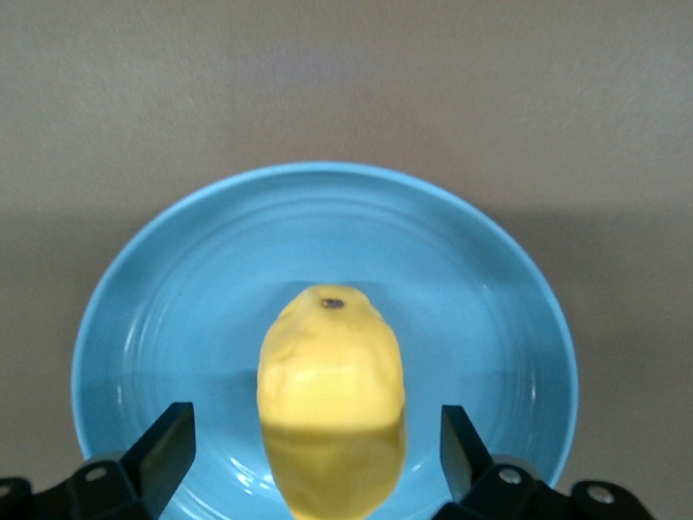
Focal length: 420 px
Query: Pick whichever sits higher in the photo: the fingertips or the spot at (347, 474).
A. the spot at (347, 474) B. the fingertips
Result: B
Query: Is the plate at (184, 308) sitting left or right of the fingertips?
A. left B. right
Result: A
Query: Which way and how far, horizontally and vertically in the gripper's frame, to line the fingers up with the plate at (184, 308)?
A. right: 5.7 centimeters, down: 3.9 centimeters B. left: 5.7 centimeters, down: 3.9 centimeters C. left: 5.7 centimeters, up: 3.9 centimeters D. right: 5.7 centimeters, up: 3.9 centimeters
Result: C
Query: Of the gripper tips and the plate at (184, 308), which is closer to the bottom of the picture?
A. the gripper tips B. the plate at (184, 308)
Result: A
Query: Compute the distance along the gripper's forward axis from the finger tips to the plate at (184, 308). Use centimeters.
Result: 1.4 centimeters
